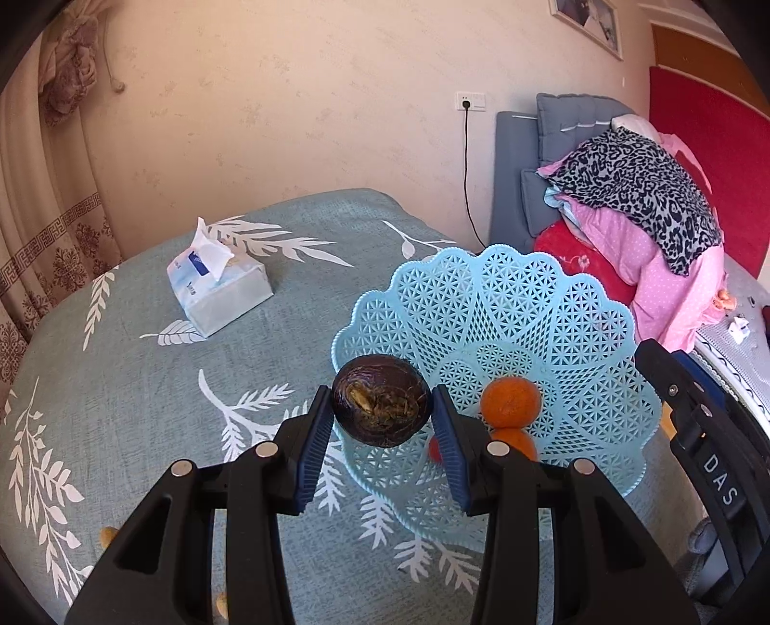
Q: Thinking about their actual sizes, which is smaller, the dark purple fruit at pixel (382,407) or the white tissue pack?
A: The dark purple fruit
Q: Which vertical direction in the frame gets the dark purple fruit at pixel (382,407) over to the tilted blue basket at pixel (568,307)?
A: Up
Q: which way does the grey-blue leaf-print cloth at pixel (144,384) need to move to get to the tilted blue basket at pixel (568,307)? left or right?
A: Right
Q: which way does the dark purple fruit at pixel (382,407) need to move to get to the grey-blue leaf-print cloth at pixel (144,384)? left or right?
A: Left
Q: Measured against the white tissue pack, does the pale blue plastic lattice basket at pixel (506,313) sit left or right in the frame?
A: Right
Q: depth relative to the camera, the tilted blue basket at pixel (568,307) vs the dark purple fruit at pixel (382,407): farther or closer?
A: Farther
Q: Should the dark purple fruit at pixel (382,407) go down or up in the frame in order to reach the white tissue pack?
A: Up
